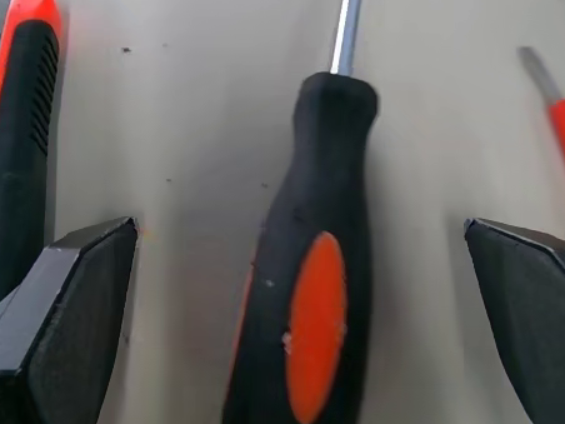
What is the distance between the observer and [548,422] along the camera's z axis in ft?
0.250

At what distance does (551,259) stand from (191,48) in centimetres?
9.1

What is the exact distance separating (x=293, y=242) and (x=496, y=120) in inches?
2.74

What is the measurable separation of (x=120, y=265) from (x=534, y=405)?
7.2 centimetres

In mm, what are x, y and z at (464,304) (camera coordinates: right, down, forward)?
(38, 19, 105)

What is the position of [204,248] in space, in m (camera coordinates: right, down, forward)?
(-0.016, 0.008, 0.103)

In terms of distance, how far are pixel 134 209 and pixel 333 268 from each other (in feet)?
0.151

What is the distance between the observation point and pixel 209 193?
0.353 feet

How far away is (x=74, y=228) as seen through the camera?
0.335ft

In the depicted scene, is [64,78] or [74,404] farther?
[64,78]

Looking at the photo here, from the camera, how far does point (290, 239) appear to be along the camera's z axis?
0.086 m

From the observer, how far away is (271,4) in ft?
0.417

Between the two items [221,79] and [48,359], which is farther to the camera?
[221,79]

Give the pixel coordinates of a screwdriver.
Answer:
(304,315)

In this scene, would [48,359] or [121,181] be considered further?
[121,181]

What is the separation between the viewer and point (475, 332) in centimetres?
10.3

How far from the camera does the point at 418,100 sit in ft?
0.403

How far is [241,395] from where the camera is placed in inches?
3.11
